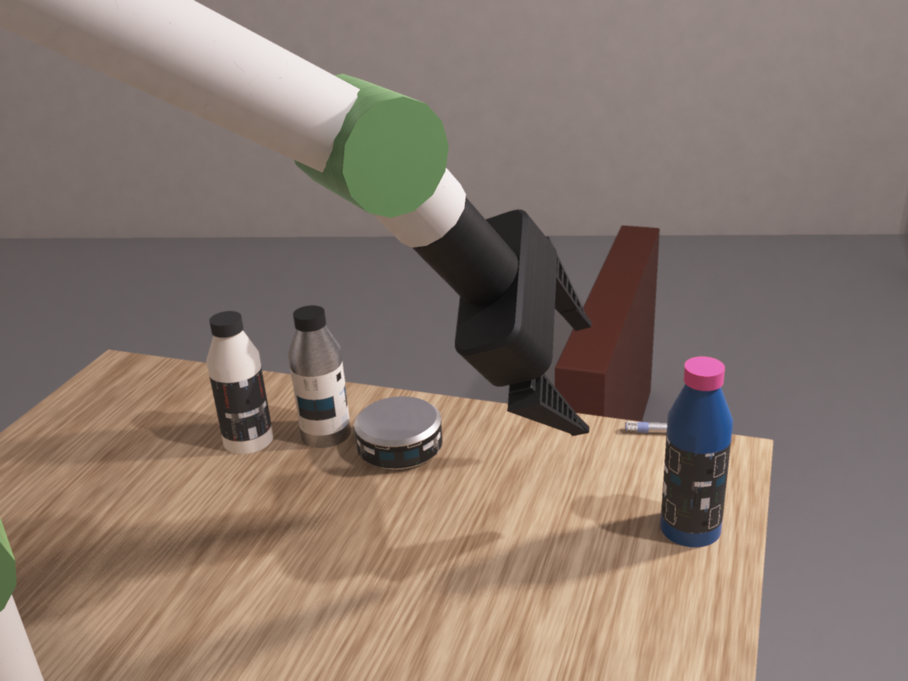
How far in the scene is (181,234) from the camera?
397.0 centimetres

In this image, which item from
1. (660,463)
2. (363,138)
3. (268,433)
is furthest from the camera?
(268,433)

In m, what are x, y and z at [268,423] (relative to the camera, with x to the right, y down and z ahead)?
(-0.186, 0.083, 0.946)

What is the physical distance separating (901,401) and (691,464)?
2148mm

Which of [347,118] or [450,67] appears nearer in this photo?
[347,118]

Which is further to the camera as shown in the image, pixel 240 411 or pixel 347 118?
pixel 240 411

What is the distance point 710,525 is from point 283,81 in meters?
0.501

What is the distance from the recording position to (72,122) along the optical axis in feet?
12.405

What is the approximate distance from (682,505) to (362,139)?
422 mm

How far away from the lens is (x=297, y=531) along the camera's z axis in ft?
2.724

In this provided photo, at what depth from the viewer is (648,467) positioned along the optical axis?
885 mm

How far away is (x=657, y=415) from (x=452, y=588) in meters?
1.947

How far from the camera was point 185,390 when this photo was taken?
105.3 centimetres

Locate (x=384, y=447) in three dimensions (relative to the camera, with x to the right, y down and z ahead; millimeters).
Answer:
(-65, 100, 885)

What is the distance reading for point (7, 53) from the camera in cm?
367.3

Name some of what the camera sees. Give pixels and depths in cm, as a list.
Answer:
- can [398, 433]: 89.4 cm

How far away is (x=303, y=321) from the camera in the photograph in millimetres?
884

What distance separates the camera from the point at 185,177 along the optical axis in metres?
3.841
